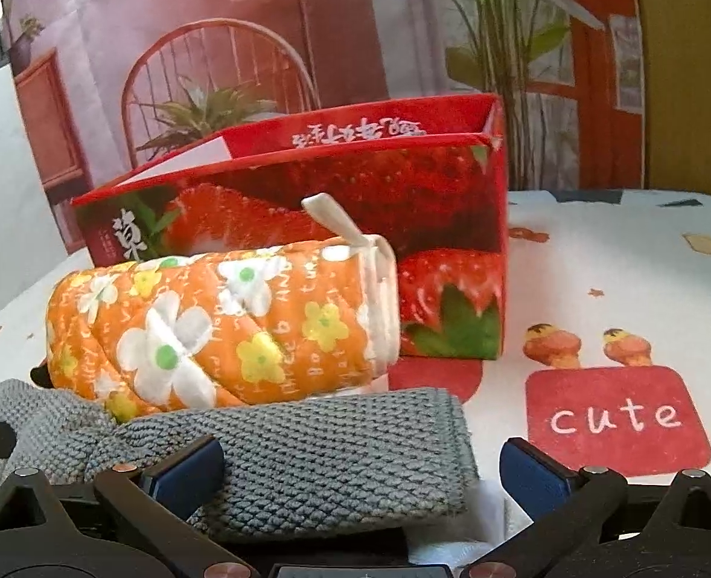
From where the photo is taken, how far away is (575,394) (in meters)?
0.210

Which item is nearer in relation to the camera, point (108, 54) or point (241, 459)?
point (241, 459)

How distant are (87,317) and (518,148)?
1.982ft

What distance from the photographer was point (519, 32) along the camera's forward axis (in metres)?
0.532

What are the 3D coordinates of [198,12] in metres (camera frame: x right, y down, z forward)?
(-0.260, -0.471, 0.622)

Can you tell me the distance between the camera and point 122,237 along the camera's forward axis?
0.955 ft

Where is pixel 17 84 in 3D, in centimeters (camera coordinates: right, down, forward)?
(-78.4, -50.6, 75.4)

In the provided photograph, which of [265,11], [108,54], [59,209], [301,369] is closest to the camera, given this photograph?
[301,369]

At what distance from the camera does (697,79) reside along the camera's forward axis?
0.437m

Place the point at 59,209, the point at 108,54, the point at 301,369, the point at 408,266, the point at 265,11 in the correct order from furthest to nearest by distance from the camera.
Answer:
the point at 59,209 → the point at 108,54 → the point at 265,11 → the point at 408,266 → the point at 301,369

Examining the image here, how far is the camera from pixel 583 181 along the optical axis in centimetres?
60.5

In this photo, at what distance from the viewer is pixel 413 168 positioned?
0.207m

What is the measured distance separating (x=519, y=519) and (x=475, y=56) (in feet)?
1.996

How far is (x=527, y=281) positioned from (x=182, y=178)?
0.815ft

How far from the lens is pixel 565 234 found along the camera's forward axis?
0.385 meters

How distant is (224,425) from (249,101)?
0.672 m

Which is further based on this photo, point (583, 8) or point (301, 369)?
point (583, 8)

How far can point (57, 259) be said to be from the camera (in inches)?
42.32

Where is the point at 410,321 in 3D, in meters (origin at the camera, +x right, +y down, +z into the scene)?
(0.031, 0.018, 0.252)

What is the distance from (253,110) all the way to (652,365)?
2.234 feet

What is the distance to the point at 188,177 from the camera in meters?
0.249

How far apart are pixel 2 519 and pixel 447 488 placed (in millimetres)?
107

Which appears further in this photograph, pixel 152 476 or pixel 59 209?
pixel 59 209
